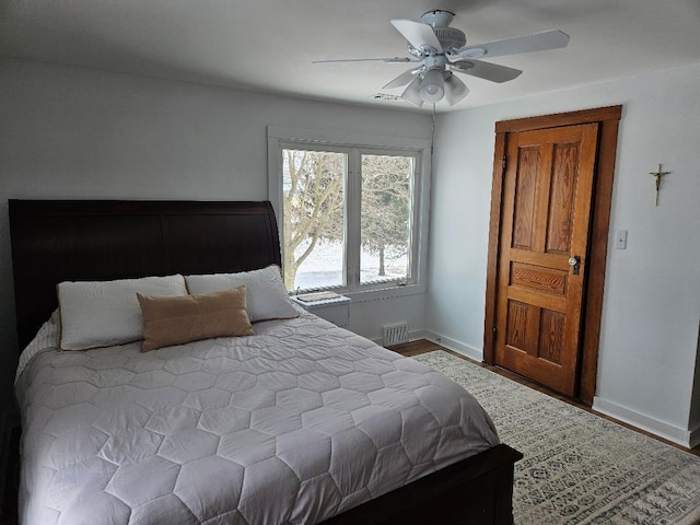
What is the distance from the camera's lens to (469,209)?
4285 mm

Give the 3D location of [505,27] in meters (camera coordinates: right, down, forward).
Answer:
(0.72, -1.09, 2.10)

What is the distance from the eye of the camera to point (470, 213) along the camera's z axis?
4.28 m

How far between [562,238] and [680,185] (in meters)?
0.85

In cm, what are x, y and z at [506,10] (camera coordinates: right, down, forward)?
(66, -106, 189)

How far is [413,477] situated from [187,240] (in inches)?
90.3

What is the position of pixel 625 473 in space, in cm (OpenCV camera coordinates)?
(155, 119, 254)

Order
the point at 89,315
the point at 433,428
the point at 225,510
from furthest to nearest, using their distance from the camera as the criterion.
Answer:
the point at 89,315, the point at 433,428, the point at 225,510

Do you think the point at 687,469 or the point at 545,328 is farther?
the point at 545,328

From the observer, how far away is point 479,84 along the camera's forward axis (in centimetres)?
323

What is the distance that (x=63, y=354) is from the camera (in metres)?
2.29

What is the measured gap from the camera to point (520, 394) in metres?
3.53

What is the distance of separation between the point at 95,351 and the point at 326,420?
4.70 ft

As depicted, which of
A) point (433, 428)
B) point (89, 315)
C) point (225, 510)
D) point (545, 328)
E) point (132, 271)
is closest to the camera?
point (225, 510)

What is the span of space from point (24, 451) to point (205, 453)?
74 cm

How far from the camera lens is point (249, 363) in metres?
2.22

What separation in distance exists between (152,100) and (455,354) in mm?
3395

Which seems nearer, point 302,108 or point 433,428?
point 433,428

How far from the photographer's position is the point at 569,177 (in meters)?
3.41

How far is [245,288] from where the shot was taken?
2.93 m

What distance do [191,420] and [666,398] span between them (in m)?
2.97

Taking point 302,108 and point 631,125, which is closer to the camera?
point 631,125

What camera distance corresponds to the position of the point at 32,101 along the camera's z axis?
108 inches
